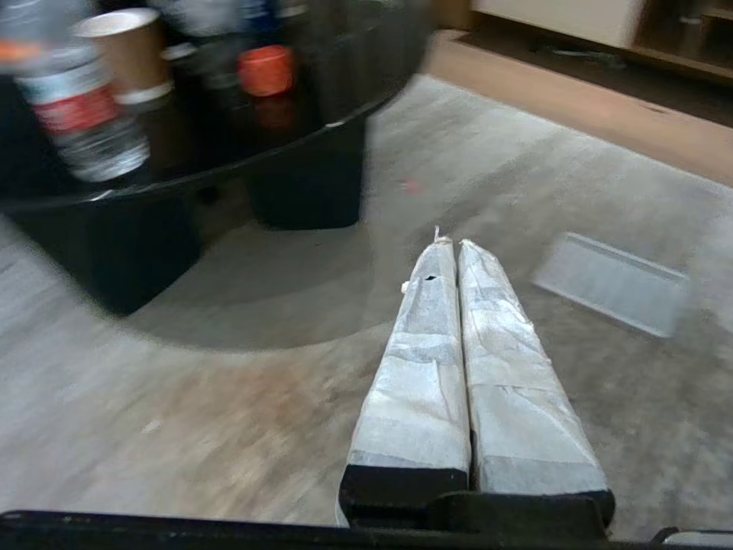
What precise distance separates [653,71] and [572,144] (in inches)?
24.17

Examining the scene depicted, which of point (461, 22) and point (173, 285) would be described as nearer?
point (173, 285)

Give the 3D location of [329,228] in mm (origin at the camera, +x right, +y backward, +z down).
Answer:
(-84, -1177, -109)

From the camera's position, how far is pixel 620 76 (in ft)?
5.387

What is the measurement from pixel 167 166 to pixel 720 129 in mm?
1519

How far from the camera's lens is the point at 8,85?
2.584 feet

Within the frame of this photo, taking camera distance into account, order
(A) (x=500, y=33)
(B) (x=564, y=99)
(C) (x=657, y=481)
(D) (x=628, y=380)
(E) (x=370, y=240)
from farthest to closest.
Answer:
(A) (x=500, y=33) > (B) (x=564, y=99) > (E) (x=370, y=240) > (D) (x=628, y=380) > (C) (x=657, y=481)

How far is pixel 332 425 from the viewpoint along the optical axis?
82.0 cm

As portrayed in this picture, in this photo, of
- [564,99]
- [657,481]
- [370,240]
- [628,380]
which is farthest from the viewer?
[564,99]

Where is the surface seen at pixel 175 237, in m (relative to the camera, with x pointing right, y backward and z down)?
(-0.387, -1.043, -0.075)

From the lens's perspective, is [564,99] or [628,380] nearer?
[628,380]

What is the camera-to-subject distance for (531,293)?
977 mm

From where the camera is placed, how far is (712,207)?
1.121m

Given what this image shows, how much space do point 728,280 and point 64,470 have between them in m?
1.268

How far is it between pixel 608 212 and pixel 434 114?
64.3 cm

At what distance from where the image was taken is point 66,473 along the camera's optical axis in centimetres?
80.8

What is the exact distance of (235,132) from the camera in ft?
2.073

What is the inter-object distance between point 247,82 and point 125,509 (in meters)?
0.629

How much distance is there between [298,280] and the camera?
1064mm

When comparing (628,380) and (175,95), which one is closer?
(175,95)

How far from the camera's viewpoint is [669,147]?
1.326 meters

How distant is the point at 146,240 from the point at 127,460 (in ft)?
1.320

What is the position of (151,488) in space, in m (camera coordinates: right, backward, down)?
(-0.327, -0.776, 0.327)
